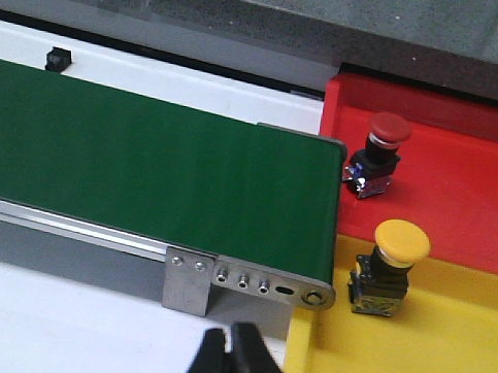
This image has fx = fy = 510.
the round cap at <403, 243> width estimate:
1.4 inches.
straight-line distance the red tray at <476, 176> to the round cap at <403, 243>:
9.6 inches.
the red tray vs the round cap at <403, 243> farther:
The red tray.
